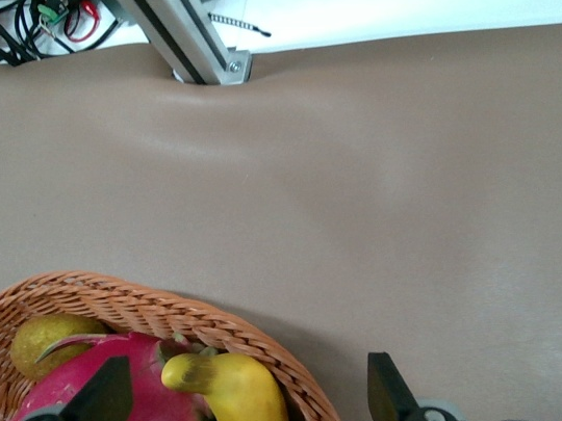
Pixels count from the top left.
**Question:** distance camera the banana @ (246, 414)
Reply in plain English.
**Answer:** 22.2 cm, roughly.

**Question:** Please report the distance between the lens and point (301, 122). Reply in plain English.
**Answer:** I'd estimate 35.8 cm.

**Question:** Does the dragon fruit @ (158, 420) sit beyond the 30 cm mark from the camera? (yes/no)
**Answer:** No.

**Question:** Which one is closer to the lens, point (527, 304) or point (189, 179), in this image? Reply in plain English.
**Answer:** It's point (527, 304).

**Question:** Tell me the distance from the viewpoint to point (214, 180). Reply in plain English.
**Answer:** About 36.3 cm from the camera.

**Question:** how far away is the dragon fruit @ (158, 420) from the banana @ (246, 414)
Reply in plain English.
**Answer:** I get 5.0 cm.

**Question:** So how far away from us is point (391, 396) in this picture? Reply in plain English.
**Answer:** The camera is 11.9 cm from point (391, 396).

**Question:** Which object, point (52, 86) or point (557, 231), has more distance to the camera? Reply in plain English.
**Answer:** It would be point (52, 86).

